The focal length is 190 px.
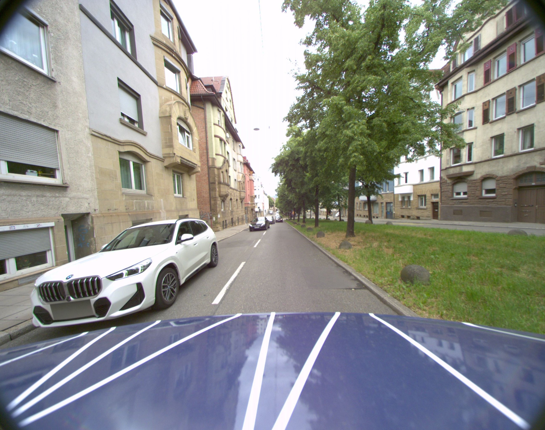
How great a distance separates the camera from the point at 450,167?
775 inches

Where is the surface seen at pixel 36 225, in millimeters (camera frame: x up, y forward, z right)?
(-232, 5170, -6418)

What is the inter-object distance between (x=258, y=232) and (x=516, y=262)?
15.8m

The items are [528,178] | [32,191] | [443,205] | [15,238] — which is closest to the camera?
[15,238]

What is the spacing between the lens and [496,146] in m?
16.4

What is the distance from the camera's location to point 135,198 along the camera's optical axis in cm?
897

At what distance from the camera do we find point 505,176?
15368 mm

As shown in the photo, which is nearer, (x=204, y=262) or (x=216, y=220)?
(x=204, y=262)

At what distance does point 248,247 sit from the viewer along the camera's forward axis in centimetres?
1025

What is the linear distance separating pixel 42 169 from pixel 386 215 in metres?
37.5

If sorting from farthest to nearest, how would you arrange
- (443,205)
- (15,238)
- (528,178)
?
1. (443,205)
2. (528,178)
3. (15,238)

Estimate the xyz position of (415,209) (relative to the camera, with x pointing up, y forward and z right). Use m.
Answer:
(1.06, 25.64, 18.98)

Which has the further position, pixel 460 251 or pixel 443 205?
pixel 443 205

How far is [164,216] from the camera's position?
11056 mm

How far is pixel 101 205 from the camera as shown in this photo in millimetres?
7245

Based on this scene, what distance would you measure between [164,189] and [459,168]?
25.8 metres

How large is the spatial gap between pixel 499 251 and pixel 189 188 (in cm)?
1605

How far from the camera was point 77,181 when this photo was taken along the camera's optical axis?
6.39m

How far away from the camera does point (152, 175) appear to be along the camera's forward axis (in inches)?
406

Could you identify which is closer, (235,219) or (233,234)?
(233,234)

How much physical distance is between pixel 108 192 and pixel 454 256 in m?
11.9

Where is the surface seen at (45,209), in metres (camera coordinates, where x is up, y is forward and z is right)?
(0.22, 5.47, -6.51)

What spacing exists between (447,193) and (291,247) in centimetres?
2147
